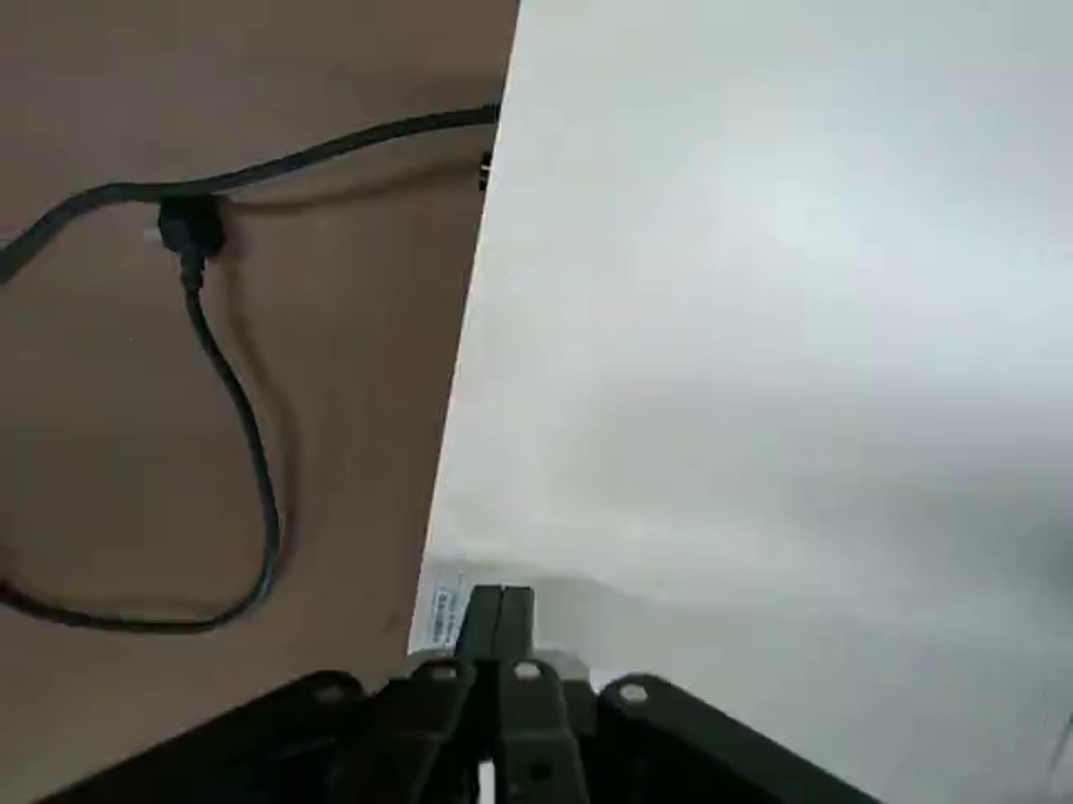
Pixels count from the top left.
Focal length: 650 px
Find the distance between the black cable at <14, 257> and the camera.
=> 0.368 metres
